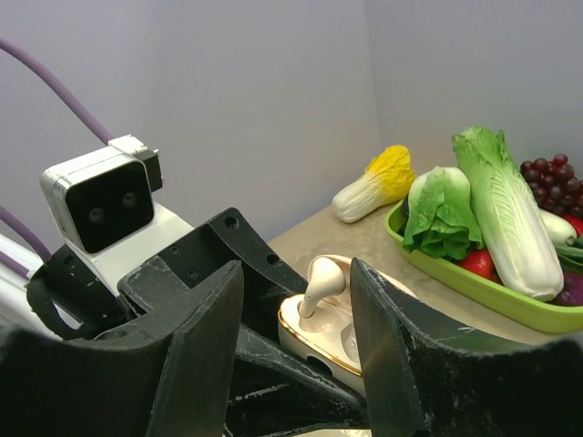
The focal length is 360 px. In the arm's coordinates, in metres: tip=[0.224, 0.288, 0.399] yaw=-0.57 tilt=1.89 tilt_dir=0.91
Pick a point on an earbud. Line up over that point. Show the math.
Earbud: pixel (326, 281)
Where the gripper would land: (306, 298)
Offset right in the image ~ 0.011 m
Offset up in the image ~ -0.008 m (measured parallel to the ground, though from here the point appears above the landing spot)
Image right, in the arm's axes = (cos(yaw), sin(yaw)) = (cos(-0.57), sin(-0.57)) = (0.842, -0.540)
Image up, in the arm's axes = (-sin(yaw), cos(yaw)) = (0.540, 0.842)
Move = offset right * image right + offset up * image up = 0.011 * (0.842, -0.540) + (-0.008) * (0.540, 0.842) = (0.005, -0.013) m
Target = tip + move = (0.224, 0.288) + (0.005, -0.013) = (0.229, 0.275) m
Distance to move = sqrt(0.005**2 + (-0.013)**2) = 0.014 m
Lined up before moving (within 0.02 m)? 0.014 < 0.02, so yes
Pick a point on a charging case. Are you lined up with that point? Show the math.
Charging case: pixel (322, 339)
Where the gripper would land: (306, 298)
Offset right in the image ~ 0.005 m
Offset up in the image ~ -0.021 m
Image right, in the arm's axes = (cos(yaw), sin(yaw)) = (cos(-0.57), sin(-0.57)) = (0.842, -0.540)
Image up, in the arm's axes = (-sin(yaw), cos(yaw)) = (0.540, 0.842)
Move = offset right * image right + offset up * image up = 0.005 * (0.842, -0.540) + (-0.021) * (0.540, 0.842) = (-0.007, -0.020) m
Target = tip + move = (0.224, 0.288) + (-0.007, -0.020) = (0.217, 0.268) m
Distance to move = sqrt((-0.007)**2 + (-0.020)**2) = 0.021 m
Lined up (within 0.02 m)? 0.021 >= 0.02, so no
